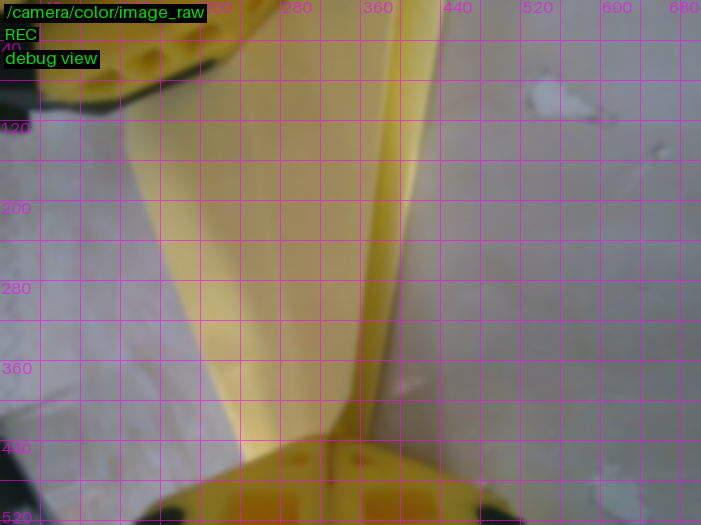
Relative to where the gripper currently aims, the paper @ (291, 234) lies 0.8cm to the left and 3.9cm up.
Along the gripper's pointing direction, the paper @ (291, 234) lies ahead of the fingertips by 2.6cm.
